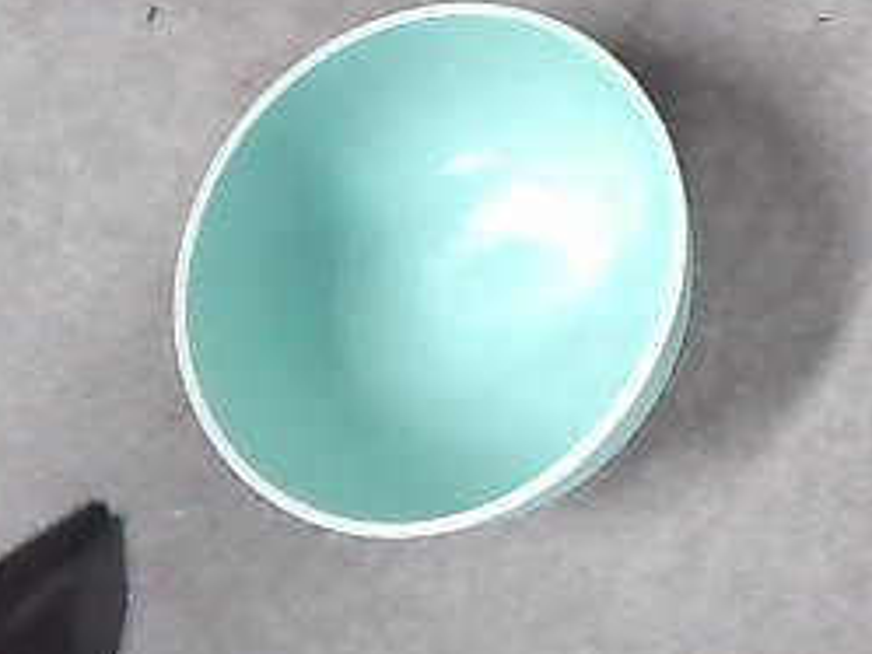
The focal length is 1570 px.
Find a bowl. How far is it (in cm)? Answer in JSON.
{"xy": [436, 236], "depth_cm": 39.9}
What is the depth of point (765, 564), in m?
0.344
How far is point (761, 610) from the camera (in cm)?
34.1
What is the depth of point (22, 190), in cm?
45.4
